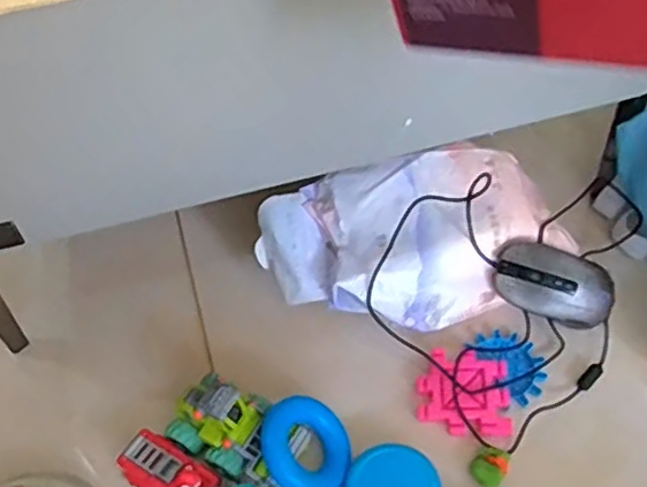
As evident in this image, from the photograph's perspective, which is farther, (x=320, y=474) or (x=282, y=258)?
(x=282, y=258)

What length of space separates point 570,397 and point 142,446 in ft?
1.23

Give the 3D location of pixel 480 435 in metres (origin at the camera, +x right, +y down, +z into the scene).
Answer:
(0.134, 0.164, 0.604)

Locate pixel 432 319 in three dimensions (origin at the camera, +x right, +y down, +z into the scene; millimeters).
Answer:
(99, 69, 642)

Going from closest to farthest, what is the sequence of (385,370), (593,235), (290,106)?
(290,106), (385,370), (593,235)

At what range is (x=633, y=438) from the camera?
598mm

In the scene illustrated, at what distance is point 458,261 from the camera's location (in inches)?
25.10

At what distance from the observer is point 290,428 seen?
58.1 cm

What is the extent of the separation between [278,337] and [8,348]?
264mm

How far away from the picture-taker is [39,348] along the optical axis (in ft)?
2.27

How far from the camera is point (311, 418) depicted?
0.59m

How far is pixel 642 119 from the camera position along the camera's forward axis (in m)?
0.66

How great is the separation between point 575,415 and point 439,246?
0.19 m

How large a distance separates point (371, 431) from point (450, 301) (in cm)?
13.6

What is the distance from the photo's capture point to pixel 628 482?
1.897ft

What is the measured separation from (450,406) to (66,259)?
0.42 metres

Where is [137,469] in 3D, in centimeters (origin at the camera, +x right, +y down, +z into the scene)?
(-15.3, 18.6, 58.0)

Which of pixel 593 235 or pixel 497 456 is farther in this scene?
pixel 593 235

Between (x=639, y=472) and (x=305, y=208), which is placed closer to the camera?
(x=639, y=472)

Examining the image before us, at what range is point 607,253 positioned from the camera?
724mm

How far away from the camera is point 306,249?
2.159 ft

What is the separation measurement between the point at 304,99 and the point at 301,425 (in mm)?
265

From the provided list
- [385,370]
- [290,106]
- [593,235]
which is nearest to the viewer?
[290,106]
